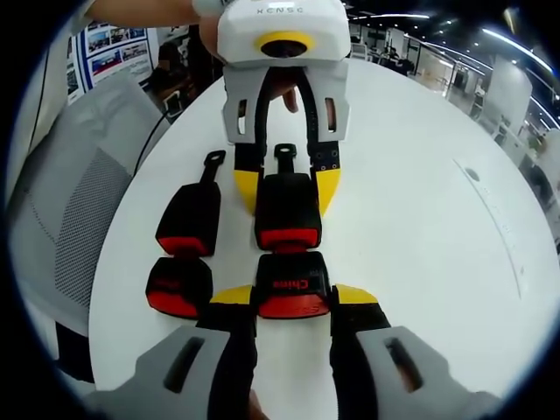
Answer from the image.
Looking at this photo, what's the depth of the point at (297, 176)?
169 mm.

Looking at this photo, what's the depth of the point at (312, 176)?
154 mm.

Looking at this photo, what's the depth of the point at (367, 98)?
425 mm.

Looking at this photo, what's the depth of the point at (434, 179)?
217 mm.

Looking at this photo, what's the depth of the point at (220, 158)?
232 mm.

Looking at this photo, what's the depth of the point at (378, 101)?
419 mm.

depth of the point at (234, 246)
160 mm.

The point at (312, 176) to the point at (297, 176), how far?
19 mm.

